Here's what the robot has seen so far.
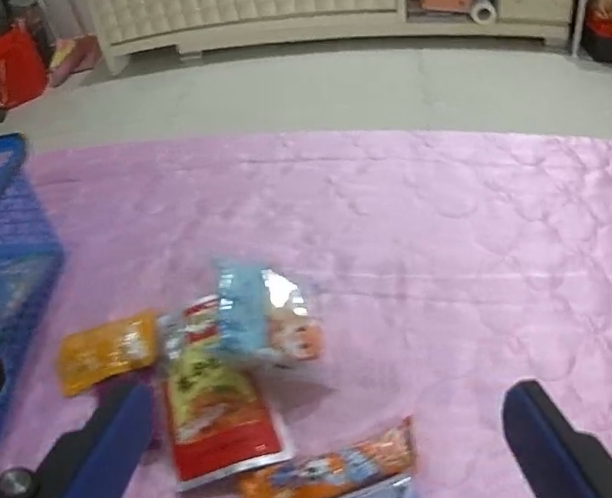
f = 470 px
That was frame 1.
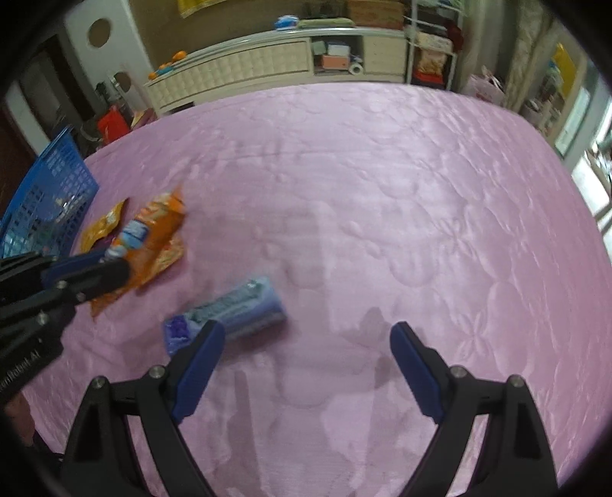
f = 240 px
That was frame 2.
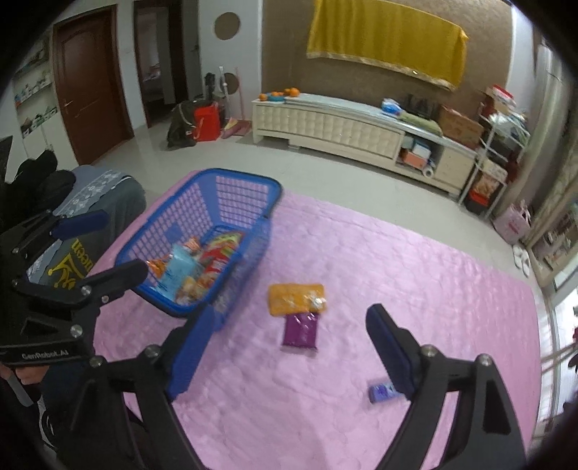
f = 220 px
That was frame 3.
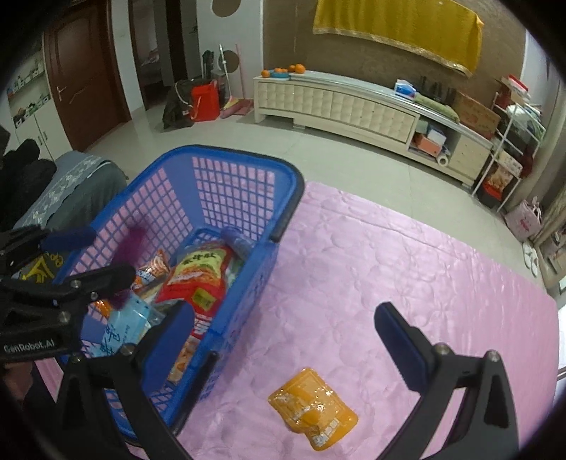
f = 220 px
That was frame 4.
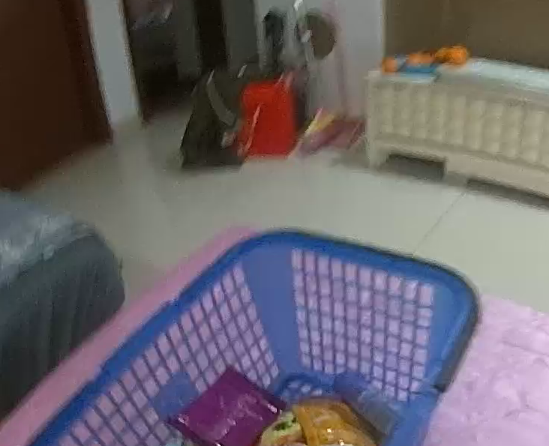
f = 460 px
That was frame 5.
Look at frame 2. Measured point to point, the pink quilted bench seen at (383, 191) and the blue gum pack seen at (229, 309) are 14 cm apart.
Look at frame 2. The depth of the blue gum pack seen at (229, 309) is 12 cm.
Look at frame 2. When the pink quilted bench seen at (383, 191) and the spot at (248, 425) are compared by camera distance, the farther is the pink quilted bench seen at (383, 191).
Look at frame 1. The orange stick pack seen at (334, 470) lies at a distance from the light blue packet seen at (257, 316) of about 10 cm.
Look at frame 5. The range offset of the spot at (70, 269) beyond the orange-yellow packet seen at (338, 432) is 45 cm.
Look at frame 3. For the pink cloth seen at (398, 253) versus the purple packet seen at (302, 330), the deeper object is the pink cloth.
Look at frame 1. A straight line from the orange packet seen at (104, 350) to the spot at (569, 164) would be 44 cm long.
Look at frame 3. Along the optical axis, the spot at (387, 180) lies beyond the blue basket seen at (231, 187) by 101 cm.
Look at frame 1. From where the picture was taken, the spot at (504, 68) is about 132 cm away.
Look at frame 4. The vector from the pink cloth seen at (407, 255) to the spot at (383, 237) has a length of 5 cm.
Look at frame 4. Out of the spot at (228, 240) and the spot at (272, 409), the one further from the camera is the spot at (228, 240).
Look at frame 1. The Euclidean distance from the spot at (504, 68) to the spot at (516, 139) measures 109 cm.
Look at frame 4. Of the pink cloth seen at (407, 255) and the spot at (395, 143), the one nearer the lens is the pink cloth seen at (407, 255).
